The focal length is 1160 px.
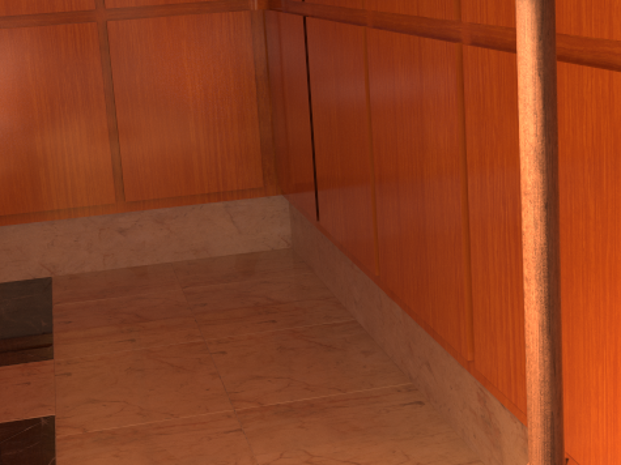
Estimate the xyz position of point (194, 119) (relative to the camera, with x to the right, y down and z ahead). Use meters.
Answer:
(-0.49, -0.47, 4.85)

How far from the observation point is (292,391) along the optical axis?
3437mm

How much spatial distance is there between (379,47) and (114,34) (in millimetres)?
1845

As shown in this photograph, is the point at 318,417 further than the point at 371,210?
No

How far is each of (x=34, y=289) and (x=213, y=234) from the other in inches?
31.2

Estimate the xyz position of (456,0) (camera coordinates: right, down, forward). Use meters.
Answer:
(0.32, -0.51, 2.55)

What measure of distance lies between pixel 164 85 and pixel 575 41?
299 centimetres

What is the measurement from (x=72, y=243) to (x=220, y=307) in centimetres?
92

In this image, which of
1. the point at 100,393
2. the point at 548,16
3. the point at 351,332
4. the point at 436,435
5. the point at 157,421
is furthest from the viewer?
the point at 351,332

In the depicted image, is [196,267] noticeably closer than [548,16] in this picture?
No

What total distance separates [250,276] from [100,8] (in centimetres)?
125

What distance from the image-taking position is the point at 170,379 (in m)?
3.60

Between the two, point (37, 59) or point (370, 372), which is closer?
point (370, 372)

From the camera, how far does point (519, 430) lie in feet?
8.56

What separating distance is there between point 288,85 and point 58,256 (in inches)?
49.2

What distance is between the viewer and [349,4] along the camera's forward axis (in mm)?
3433

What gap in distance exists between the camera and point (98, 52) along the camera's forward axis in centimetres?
470

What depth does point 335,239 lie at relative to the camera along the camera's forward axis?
4.09 metres

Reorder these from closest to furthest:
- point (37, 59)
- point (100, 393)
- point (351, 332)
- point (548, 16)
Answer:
1. point (548, 16)
2. point (100, 393)
3. point (351, 332)
4. point (37, 59)

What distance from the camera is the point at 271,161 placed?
4984 mm

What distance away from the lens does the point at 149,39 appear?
4.74 m

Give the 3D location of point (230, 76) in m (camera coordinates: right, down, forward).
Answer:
(-0.33, -0.65, 4.84)

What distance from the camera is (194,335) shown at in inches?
158
